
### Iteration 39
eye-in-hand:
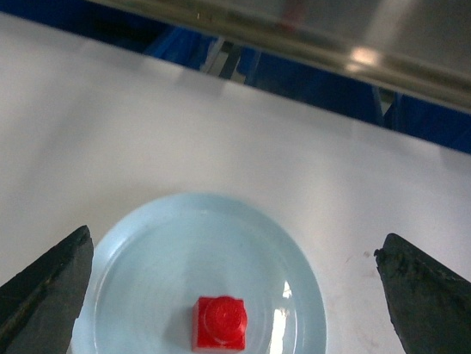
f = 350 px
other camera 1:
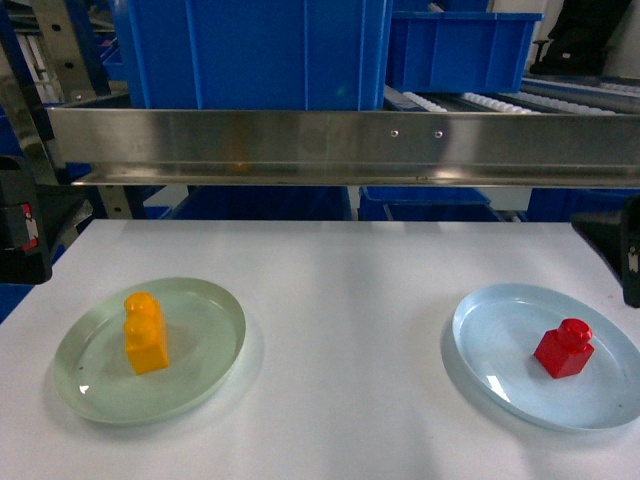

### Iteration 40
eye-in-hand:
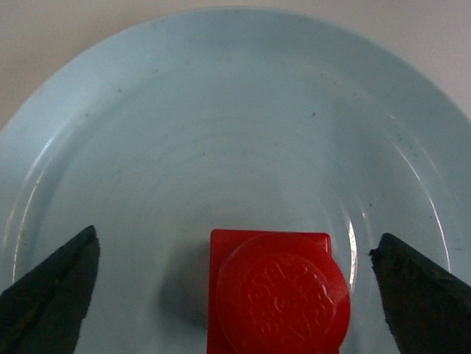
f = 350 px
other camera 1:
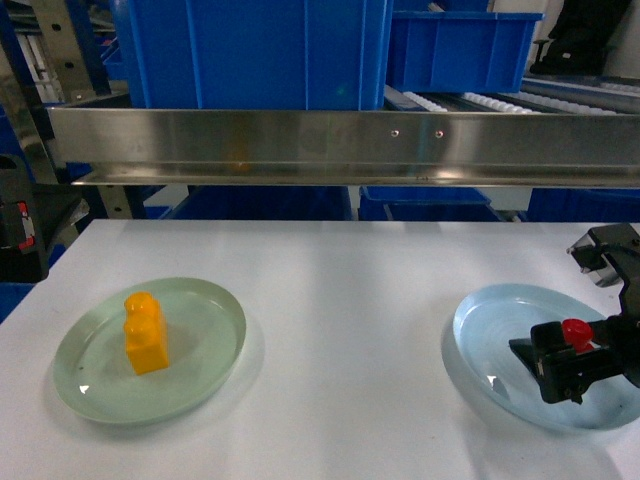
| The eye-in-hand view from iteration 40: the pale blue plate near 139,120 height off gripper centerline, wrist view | 1.6 centimetres up |
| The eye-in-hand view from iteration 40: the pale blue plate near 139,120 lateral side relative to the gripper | Left |
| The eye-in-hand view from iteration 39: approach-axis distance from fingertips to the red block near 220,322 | 5.1 centimetres |
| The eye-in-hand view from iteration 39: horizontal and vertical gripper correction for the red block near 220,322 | 0.2 centimetres to the left, 11.2 centimetres down |
